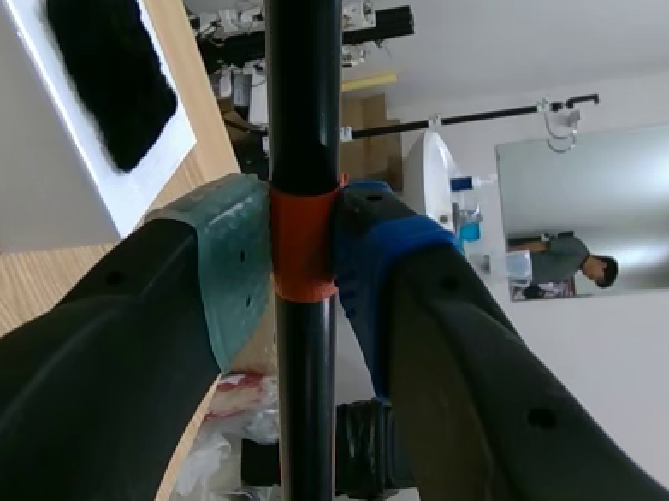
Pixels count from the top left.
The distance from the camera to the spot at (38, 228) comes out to 0.36 m.
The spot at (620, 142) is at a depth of 2.53 m.
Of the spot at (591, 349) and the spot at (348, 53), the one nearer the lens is the spot at (348, 53).
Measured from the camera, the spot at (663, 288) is 2.46 m away.
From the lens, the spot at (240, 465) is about 2.36 m away.
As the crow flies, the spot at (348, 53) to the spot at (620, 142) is 1.19 m.
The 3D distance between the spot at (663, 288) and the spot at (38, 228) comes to 2.52 m.
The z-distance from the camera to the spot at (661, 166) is 2.49 m.
